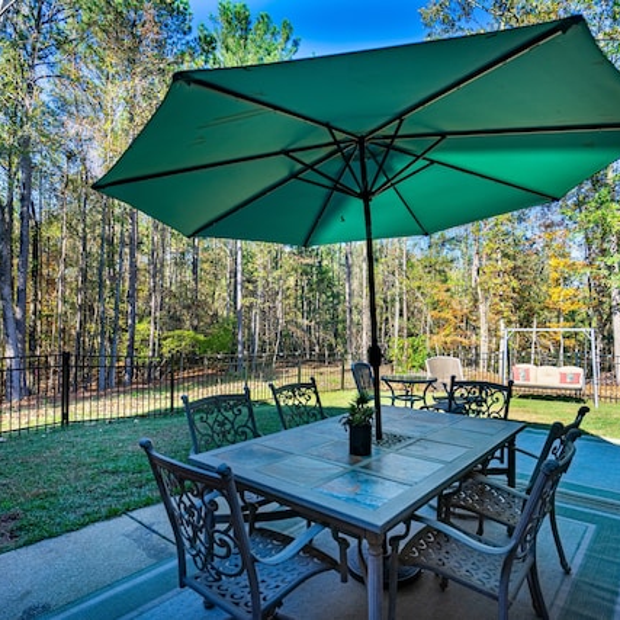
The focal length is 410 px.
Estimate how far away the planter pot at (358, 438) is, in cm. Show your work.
Endpoints: (360, 423), (360, 457)
True size: about 16.9 cm
Size in pixels = 457 - 423 = 34 px
Depth = focal length * true size / size in pixels = 410 * 16.9 / 34 = 203.8 cm
